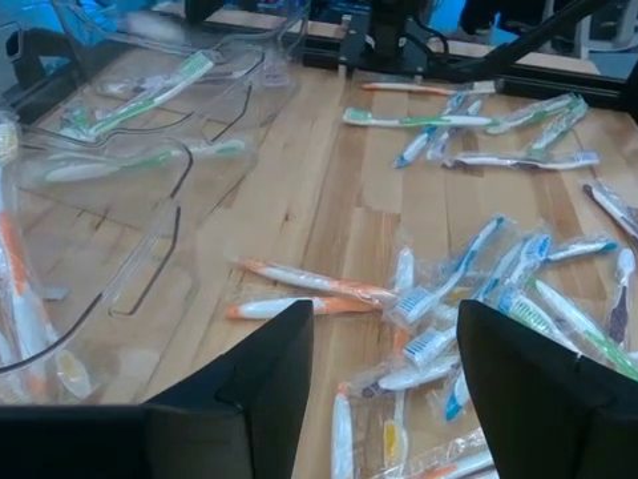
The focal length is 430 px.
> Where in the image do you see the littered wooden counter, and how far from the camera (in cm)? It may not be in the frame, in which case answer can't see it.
(324, 200), 41.2 centimetres
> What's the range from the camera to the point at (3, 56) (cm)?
Around 50.3 centimetres
